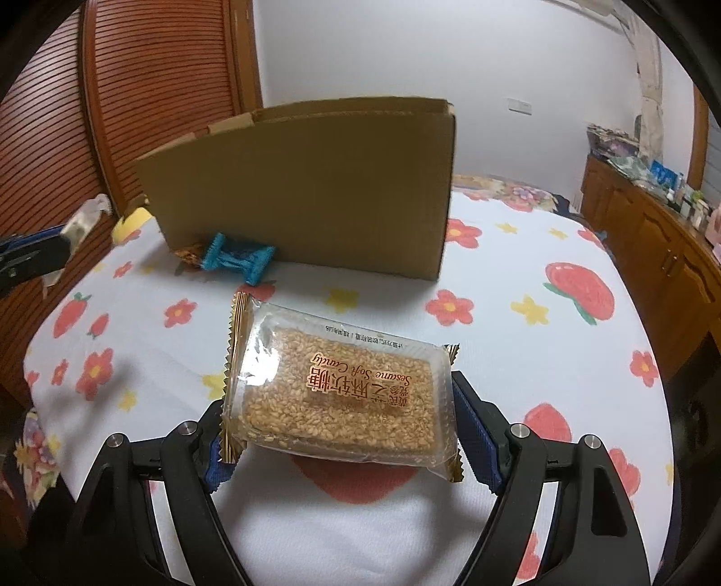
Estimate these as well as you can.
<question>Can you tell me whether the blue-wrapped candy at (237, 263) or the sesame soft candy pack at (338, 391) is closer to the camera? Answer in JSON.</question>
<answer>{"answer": "sesame soft candy pack"}</answer>
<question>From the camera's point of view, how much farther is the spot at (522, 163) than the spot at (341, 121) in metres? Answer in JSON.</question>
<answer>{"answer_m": 1.458}</answer>
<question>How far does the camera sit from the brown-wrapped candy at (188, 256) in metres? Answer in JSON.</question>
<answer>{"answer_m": 0.242}</answer>
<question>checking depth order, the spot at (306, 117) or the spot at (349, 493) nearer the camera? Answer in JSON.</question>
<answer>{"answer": "spot at (349, 493)"}</answer>
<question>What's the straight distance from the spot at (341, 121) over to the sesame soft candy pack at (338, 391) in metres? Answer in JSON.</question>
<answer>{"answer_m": 0.143}</answer>
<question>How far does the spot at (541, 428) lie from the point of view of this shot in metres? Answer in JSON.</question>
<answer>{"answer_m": 0.116}</answer>
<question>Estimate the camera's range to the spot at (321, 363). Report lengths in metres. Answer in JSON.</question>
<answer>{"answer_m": 0.092}</answer>
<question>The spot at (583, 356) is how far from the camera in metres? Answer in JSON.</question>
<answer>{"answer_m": 0.143}</answer>
